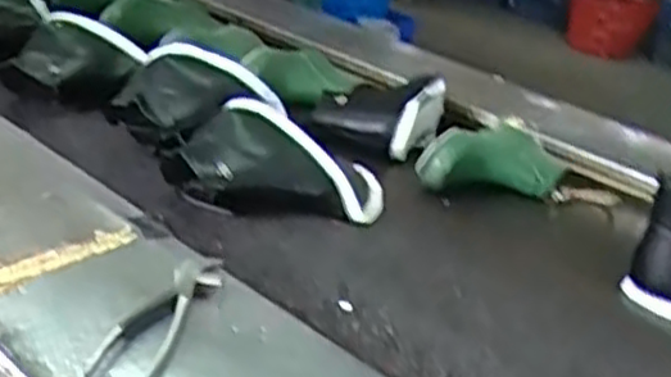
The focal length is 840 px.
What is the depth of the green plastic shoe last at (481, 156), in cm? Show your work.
Endpoints: (417, 159), (565, 170)
Real span ≈ 19.3 cm
Apparent span = sqrt((565 - 417)^2 + (170 - 159)^2) = 148 px
Depth = focal length * real span / apparent span = 840 * 19.3 / 148 = 109.5 cm
